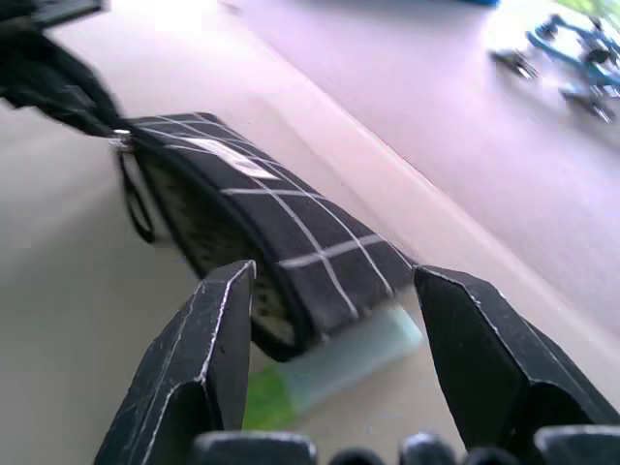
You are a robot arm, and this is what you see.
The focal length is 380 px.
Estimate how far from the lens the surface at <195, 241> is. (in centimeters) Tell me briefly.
Maybe 19.9 centimetres.
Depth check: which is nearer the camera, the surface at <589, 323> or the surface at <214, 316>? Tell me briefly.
The closer one is the surface at <214, 316>.
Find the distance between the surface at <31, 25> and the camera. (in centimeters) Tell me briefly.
Its depth is about 20.0 centimetres.
